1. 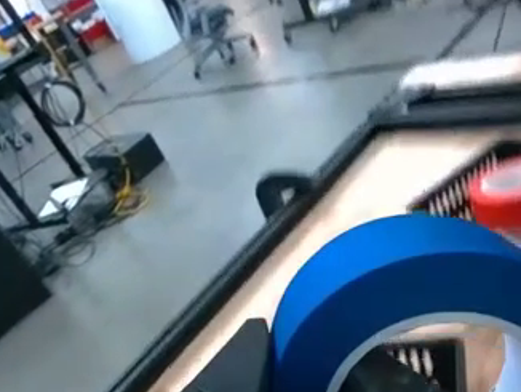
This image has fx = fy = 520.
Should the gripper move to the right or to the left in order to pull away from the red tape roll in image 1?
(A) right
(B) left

B

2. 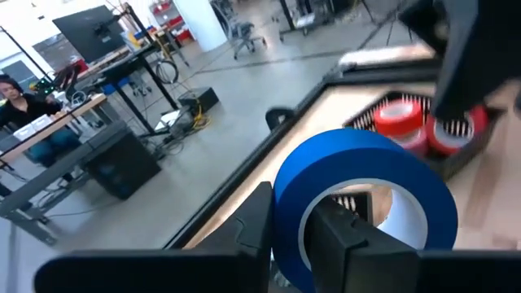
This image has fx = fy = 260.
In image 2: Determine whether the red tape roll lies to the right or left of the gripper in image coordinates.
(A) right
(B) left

A

